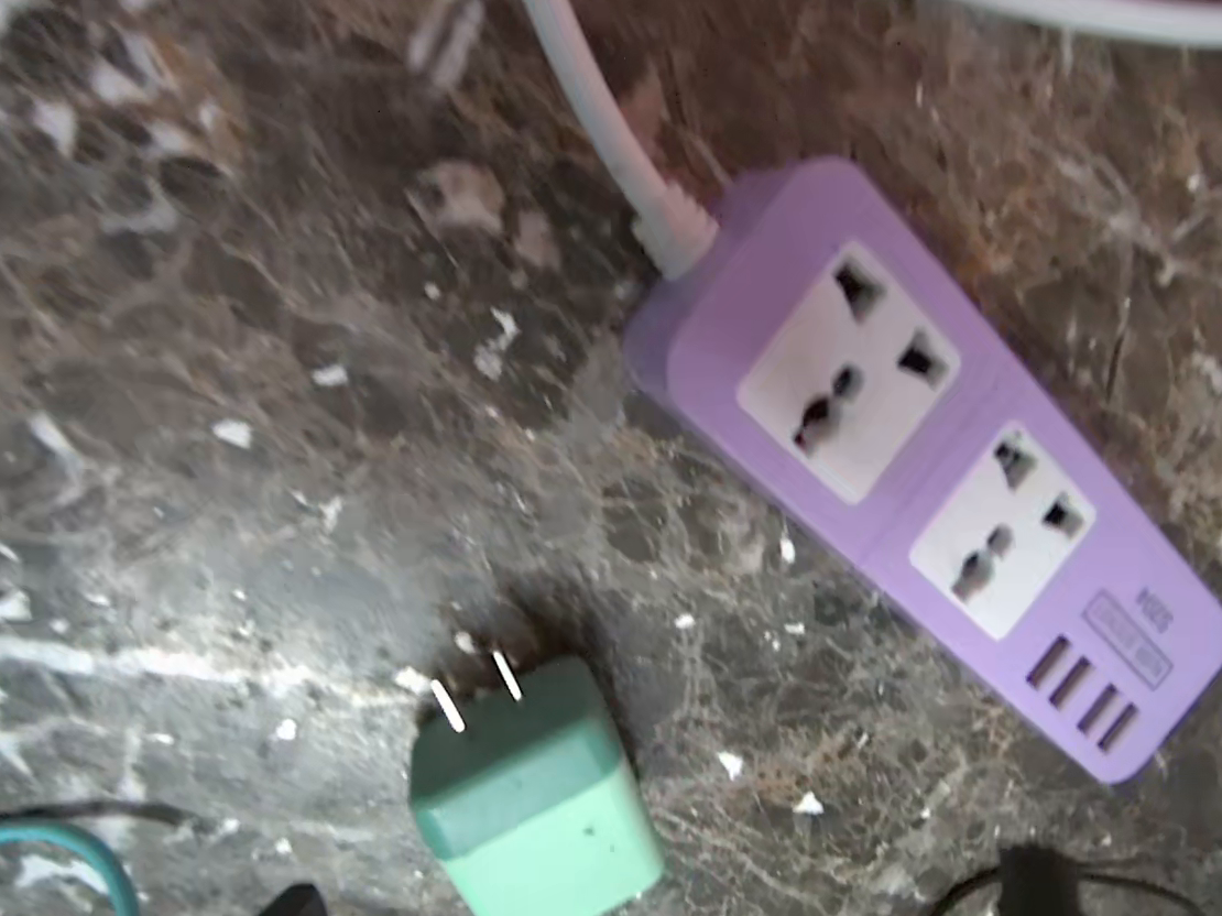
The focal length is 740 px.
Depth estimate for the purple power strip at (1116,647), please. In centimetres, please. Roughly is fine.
17 cm
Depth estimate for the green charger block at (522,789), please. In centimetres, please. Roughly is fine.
15 cm
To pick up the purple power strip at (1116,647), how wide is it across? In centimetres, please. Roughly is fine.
5 cm
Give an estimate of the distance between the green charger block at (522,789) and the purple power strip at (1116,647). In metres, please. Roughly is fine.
0.14 m
